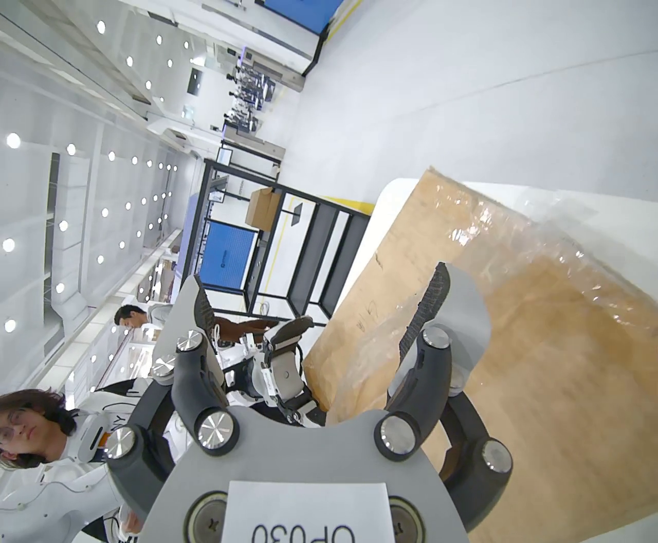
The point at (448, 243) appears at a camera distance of 18cm.
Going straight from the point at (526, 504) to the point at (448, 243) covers 15cm.
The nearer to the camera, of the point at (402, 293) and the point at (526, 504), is the point at (526, 504).
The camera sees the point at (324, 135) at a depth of 261cm.
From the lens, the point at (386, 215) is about 50cm away.
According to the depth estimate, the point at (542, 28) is 79cm from the camera.
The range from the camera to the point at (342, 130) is 224cm.
